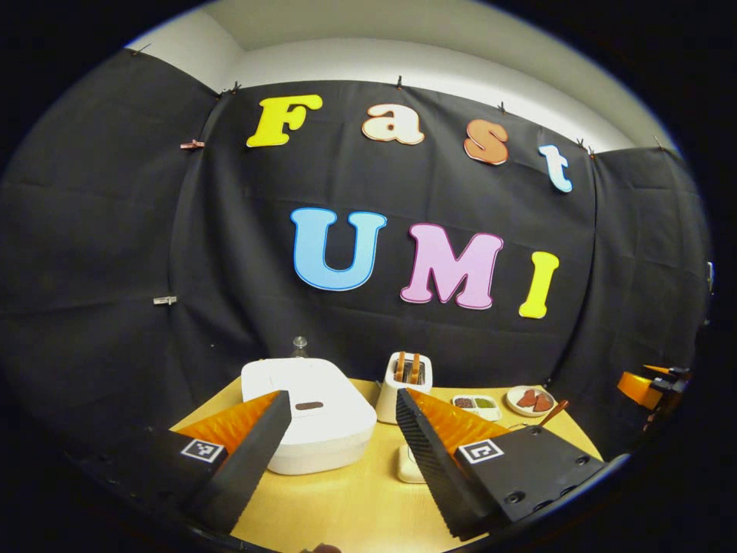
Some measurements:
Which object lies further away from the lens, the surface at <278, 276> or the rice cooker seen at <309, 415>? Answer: surface at <278, 276>
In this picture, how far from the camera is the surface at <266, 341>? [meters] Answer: 0.790
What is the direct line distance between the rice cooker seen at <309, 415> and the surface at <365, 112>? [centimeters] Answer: 106.6
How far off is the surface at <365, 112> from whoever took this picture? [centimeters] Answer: 74.6
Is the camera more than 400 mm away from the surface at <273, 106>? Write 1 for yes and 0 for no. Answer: 1
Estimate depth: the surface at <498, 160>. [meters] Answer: 0.730
